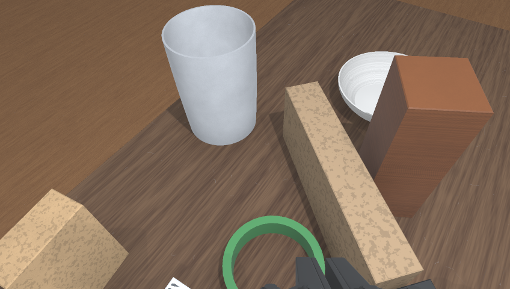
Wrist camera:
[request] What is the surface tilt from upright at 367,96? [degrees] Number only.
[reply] 90
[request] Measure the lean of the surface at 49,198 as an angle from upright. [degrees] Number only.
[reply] 90
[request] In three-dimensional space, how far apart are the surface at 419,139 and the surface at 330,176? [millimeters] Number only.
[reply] 75
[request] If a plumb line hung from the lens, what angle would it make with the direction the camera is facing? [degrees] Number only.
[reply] 38
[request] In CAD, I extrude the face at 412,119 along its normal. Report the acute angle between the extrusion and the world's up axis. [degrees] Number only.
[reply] 90
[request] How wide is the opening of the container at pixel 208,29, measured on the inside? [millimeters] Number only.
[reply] 91
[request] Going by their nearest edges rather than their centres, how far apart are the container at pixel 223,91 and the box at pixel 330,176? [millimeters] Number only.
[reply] 37
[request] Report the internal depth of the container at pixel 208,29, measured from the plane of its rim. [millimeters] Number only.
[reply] 131
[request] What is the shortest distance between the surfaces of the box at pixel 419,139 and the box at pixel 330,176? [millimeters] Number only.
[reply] 8
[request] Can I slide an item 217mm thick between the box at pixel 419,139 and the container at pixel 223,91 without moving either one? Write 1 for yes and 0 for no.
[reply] 0
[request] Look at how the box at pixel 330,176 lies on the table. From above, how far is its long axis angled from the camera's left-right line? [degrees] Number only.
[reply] 76
